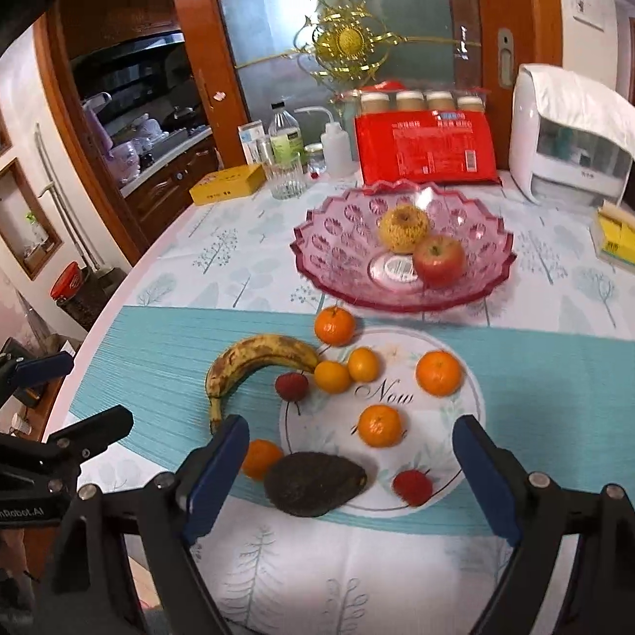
**Which is farther out, the small orange at (437, 371) or the dark avocado?**
small orange

**Is the pink bowl or the red apple at (437, 259) the nearer one?**
red apple

**In the real world, how wide is the small orange at (437, 371), in cm? Just the number.**
4.6

**Estimate the true distance between the pink bowl at (337, 247) and the dark avocado at (305, 483). Answer in cm. Just the number.**
30.7

